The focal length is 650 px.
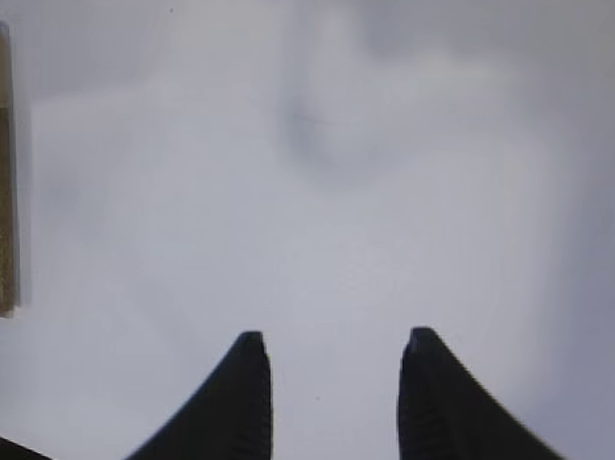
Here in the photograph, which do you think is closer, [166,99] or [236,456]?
[236,456]

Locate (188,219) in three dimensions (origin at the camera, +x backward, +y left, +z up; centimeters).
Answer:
(-29.5, 5.4, 0.5)

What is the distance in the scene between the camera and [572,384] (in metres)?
0.283

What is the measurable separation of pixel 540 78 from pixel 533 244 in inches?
2.71

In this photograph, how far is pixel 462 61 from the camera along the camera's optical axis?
25.7cm

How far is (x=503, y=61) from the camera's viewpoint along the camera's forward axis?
255 mm

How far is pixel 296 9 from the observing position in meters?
0.264

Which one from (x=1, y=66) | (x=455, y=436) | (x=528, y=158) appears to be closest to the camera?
(x=455, y=436)

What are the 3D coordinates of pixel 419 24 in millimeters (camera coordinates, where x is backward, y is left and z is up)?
(-257, -45, 83)

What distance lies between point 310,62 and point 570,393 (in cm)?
18.3

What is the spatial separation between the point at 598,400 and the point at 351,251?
0.127 meters

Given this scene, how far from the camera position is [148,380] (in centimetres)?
31.9

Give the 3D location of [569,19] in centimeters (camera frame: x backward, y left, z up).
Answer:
(-24.7, -10.2, 8.2)

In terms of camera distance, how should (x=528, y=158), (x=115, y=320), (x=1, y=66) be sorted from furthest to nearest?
(x=115, y=320) > (x=1, y=66) > (x=528, y=158)

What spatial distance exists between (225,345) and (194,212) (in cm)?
6.5

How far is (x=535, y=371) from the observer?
28.5 centimetres

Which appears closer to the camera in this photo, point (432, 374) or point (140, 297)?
point (432, 374)

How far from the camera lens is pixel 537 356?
28.3cm

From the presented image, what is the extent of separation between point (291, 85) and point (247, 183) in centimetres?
4.7

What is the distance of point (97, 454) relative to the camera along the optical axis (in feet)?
1.099

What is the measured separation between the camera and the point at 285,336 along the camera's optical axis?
301 mm

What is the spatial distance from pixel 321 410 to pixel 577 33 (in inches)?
7.82

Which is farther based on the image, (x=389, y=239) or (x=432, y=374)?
(x=389, y=239)
